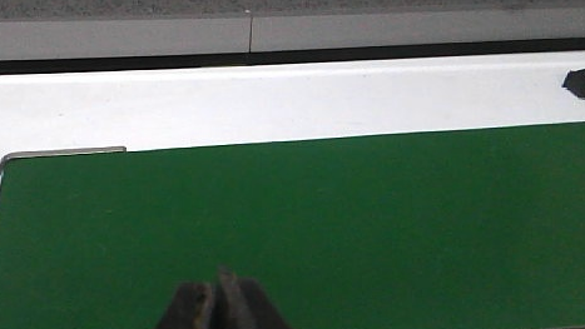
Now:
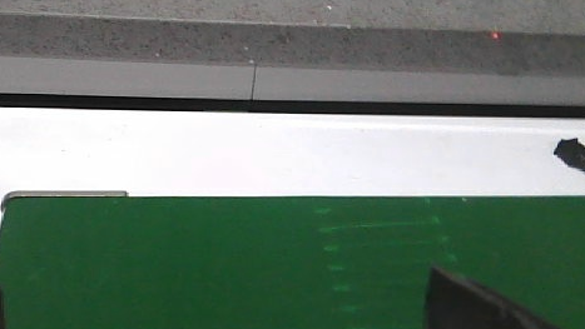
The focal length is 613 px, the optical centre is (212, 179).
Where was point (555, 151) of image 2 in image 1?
[564, 84]
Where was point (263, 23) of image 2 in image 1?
out of view
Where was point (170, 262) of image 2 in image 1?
[174, 213]
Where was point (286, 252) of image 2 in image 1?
[291, 197]
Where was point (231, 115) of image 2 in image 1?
[229, 70]
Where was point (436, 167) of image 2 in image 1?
[442, 108]
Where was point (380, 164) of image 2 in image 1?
[384, 109]
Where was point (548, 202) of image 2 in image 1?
[559, 132]
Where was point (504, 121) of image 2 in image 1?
[510, 59]
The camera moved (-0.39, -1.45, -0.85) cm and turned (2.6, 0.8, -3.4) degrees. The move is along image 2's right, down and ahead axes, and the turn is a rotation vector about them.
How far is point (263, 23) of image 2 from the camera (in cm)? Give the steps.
Same point in image 1: out of view, so can't triangulate
Estimated depth ≈ 52.8 cm
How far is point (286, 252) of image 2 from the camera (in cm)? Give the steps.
Same point in image 1: (291, 197)
Lens distortion: small
With the camera's turn undone = (291, 197) rotated by (-2.6, -0.8, 3.4) degrees = (280, 229)
Shift in y = 229 - 252 = -23 px
Pixels from centre = 229 - 179 = 50 px
Depth = (focal length * move down - pixels from centre * move ahead) / shift = (613 * (-1.45) - 50 * (-0.85)) / (-23) = (-888.85 - (-42.5)) / (-23) = -846.35 / (-23) = 36.8 cm
